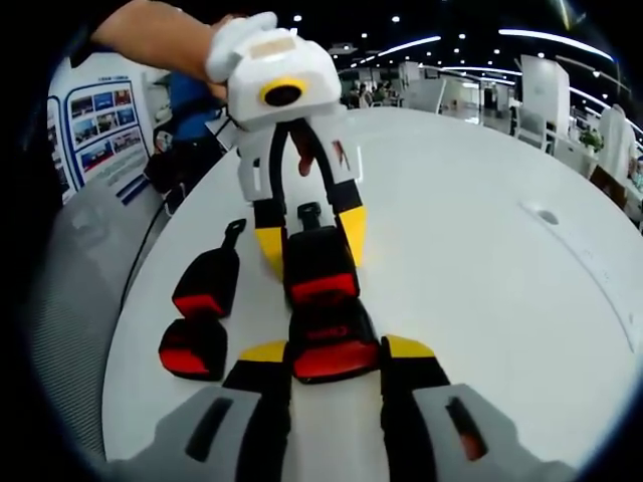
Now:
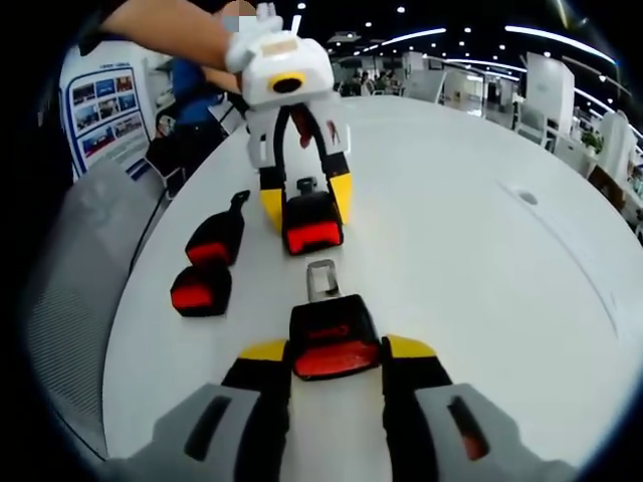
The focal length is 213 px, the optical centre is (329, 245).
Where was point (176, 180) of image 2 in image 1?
[175, 196]
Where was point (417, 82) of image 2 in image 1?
[416, 93]
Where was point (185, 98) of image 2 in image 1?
[182, 113]
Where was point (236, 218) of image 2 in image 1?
[230, 258]
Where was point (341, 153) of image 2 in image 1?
[351, 180]
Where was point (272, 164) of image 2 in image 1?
[269, 195]
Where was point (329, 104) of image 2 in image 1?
[334, 120]
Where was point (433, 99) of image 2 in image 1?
[434, 109]
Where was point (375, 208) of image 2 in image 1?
[390, 243]
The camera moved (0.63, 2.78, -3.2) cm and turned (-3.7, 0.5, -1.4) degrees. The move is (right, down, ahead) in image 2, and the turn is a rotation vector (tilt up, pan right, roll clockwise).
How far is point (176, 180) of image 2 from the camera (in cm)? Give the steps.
In image 1: (175, 196)
Lens distortion: too large to triangulate
Depth ≈ 140.4 cm
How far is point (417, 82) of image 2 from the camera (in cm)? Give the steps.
In image 1: (416, 93)
Lens distortion: too large to triangulate
Depth ≈ 111.2 cm
